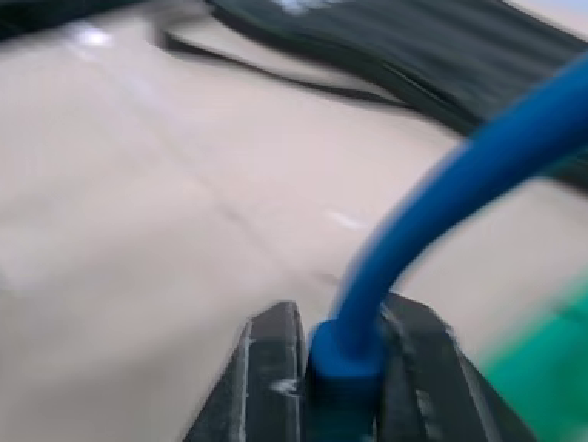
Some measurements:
1. What distance is the surface at (328, 398) from the camera at?
8.1 centimeters
2. Does the surface at (407, 356) lie farther from the camera than the surface at (270, 39)? Answer yes or no.
No
3. Depth of the surface at (459, 5) from the viewer?
51.4 centimeters
4. farther from camera: the surface at (413, 399) than the surface at (471, 66)? Answer yes or no.
No
